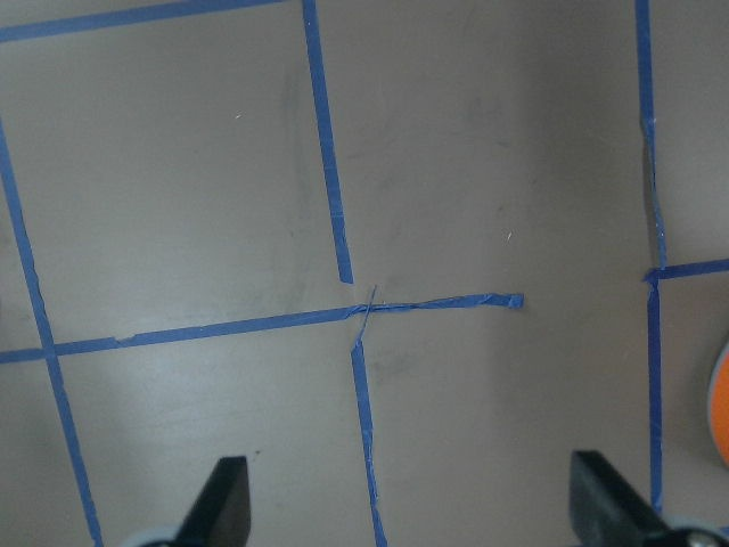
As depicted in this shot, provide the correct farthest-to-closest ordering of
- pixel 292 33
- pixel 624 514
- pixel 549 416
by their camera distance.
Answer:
pixel 549 416 > pixel 292 33 > pixel 624 514

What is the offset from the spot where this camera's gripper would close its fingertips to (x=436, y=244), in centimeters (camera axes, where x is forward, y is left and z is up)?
(25.1, -4.3, 8.0)

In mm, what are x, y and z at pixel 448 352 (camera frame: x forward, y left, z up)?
(428, -66, -64)

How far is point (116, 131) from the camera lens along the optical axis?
0.394 meters

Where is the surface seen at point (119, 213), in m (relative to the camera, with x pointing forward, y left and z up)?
(0.406, 0.190, 0.046)

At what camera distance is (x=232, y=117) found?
0.393 meters

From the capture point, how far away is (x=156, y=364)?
42.9cm

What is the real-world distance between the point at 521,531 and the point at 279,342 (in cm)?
26.7

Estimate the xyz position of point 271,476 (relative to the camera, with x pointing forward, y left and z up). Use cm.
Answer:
(44.9, 8.1, -17.2)

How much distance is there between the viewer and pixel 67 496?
452mm

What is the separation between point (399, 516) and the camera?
45.6cm

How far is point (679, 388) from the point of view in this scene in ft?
1.424

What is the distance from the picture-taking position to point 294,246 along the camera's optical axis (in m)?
0.411

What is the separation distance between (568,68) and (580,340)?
208 mm

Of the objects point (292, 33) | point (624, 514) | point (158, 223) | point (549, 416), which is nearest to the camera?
point (624, 514)

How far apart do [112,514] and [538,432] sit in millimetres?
371

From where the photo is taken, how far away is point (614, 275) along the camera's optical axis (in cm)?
41.6

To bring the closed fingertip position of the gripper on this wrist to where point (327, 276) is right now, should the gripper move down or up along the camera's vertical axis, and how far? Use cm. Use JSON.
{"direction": "up", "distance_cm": 5.5}

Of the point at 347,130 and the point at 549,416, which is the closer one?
the point at 347,130

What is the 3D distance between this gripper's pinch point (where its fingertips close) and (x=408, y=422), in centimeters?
28.8

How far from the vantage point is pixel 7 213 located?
405mm

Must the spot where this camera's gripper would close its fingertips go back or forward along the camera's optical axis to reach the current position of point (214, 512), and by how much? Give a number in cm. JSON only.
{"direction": "back", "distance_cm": 4.3}

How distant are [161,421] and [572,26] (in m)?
0.442

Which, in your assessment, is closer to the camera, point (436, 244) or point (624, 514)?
point (624, 514)

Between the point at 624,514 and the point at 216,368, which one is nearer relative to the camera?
the point at 624,514

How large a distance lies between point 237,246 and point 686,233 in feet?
1.142

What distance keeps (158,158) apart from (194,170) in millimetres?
27
